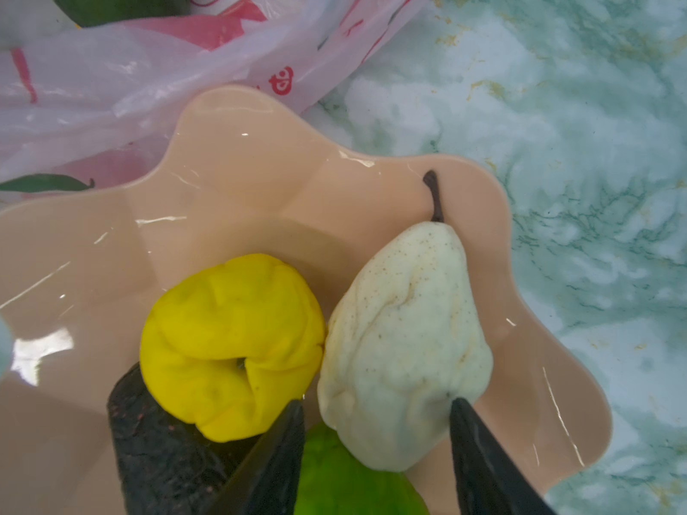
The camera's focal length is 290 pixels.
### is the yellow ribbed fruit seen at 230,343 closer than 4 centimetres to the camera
No.

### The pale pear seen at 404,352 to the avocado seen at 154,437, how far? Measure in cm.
~10.4 centimetres.

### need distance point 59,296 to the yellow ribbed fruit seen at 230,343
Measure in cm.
~8.7 centimetres.

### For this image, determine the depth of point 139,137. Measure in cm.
~12.0 centimetres.

